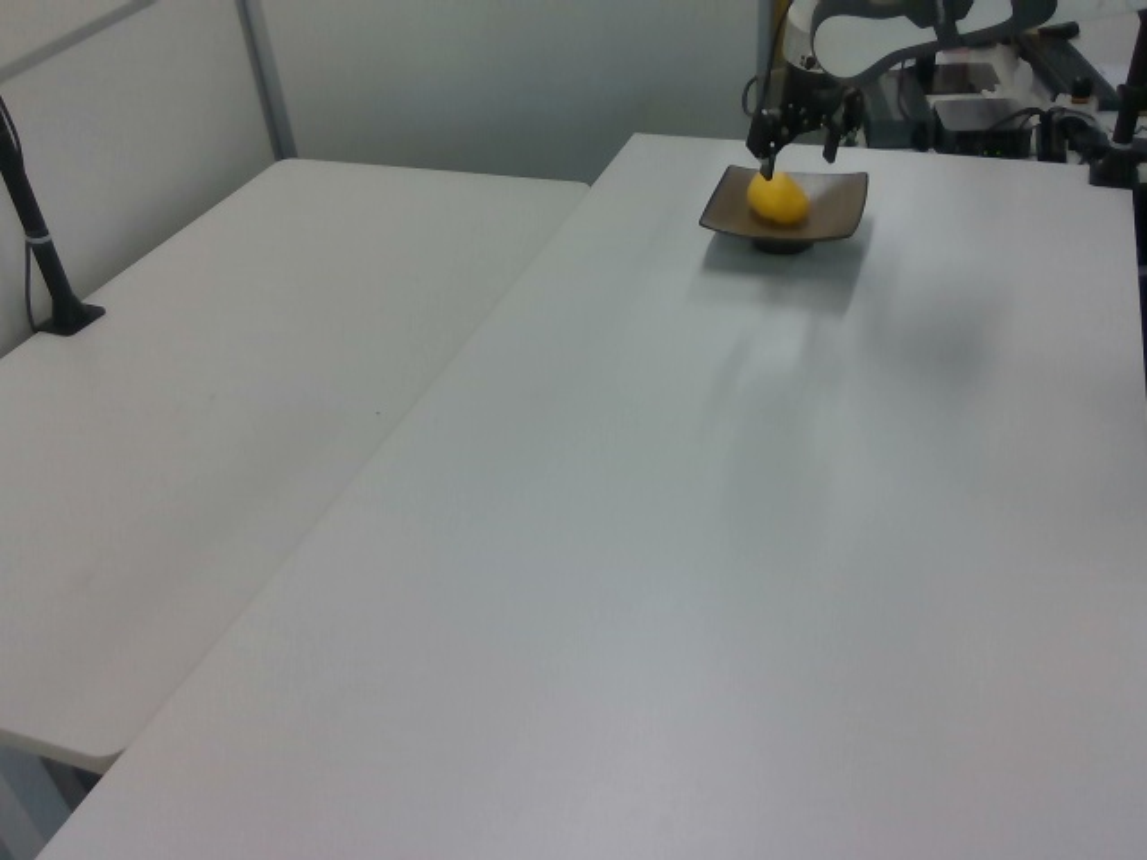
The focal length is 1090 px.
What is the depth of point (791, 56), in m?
1.298
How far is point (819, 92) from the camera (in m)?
1.319
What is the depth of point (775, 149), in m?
1.396
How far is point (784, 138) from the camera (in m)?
1.384
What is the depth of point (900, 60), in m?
1.119
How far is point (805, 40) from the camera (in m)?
1.266
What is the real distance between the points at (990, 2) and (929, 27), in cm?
6.3
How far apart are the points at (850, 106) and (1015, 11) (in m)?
0.369
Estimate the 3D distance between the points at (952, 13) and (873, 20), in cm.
8.1
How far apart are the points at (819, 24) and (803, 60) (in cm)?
14.0
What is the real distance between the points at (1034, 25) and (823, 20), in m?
0.212
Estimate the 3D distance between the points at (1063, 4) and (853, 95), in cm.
38.3
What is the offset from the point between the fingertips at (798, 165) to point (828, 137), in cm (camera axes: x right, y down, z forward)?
3.8, -3.5, -1.2
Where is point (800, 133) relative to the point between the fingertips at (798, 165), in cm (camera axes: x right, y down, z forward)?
-1.0, -2.7, -6.0
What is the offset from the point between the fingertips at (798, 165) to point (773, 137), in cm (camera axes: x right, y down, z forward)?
-4.2, -2.6, -4.6
